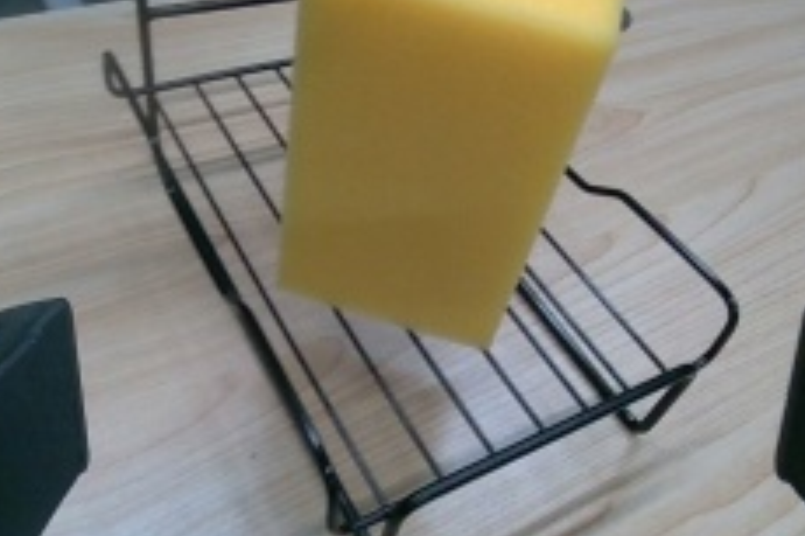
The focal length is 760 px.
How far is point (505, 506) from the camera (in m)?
0.241
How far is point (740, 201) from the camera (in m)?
0.355
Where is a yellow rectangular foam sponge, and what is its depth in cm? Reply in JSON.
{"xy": [460, 22], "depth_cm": 16.0}
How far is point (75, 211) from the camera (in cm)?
29.4
